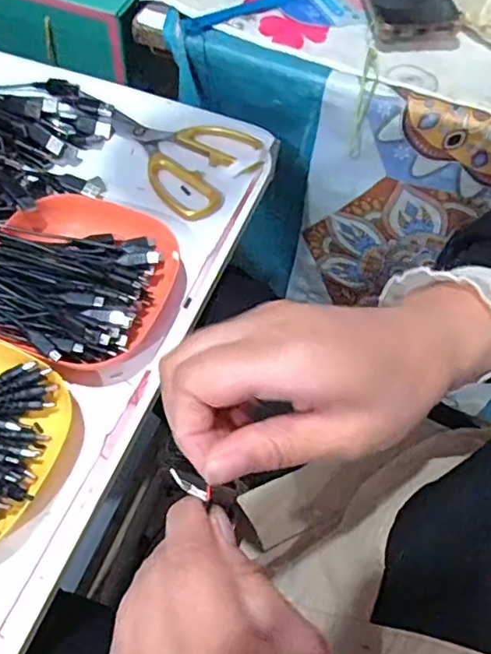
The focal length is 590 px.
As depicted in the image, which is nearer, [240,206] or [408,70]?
[240,206]

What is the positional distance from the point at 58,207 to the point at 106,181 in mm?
62

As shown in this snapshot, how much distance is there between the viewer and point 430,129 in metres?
0.556

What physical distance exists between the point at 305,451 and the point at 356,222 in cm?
49.0

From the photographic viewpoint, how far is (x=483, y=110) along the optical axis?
543 mm

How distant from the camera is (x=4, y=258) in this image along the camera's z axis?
1.348 ft

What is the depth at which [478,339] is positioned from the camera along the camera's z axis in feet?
0.885

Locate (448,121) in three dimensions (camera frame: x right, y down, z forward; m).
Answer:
(0.180, -0.182, 0.546)

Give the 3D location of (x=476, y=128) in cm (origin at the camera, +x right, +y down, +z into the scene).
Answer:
(20.3, -17.4, 54.3)

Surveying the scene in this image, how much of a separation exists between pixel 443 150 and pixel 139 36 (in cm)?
31.4

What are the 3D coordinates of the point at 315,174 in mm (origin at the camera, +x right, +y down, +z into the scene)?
(74, -163, 652)

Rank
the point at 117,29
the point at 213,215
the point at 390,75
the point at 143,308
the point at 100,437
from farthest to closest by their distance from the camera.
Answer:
the point at 117,29
the point at 390,75
the point at 213,215
the point at 143,308
the point at 100,437

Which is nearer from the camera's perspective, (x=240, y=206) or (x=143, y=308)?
(x=143, y=308)

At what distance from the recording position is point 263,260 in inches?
30.50

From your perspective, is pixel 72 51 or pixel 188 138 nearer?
pixel 188 138

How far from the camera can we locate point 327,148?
0.615 m

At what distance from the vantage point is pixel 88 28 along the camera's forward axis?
28.41 inches

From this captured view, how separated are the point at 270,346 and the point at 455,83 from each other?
0.443 metres

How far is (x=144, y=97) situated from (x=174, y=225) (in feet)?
0.504

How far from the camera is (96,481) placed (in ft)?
1.240

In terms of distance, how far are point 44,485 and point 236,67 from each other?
42.4 cm

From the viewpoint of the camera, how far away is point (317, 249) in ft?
2.491

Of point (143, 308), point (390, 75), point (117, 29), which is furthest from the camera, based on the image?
point (117, 29)
